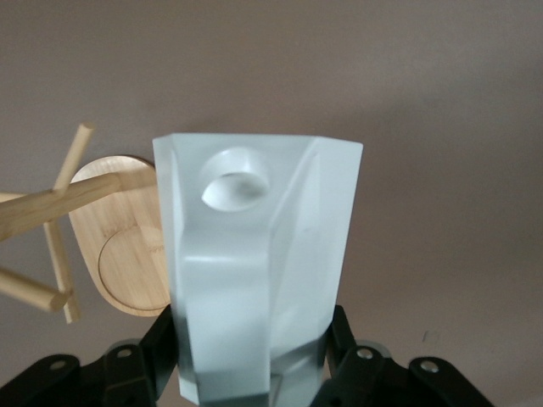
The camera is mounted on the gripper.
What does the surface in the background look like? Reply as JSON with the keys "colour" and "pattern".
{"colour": "greyish brown", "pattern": "plain"}
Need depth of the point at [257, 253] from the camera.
Approx. 8.1 cm.
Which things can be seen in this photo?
There is a white faceted object, a wooden stand with pegs and a rounded base, and black gripper parts.
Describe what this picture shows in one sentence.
A white, angular object sits between black gripper parts, with a wooden stand with pegs and a rounded base beside it on a plain greyish-brown surface.
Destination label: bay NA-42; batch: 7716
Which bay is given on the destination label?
Bay NA-42
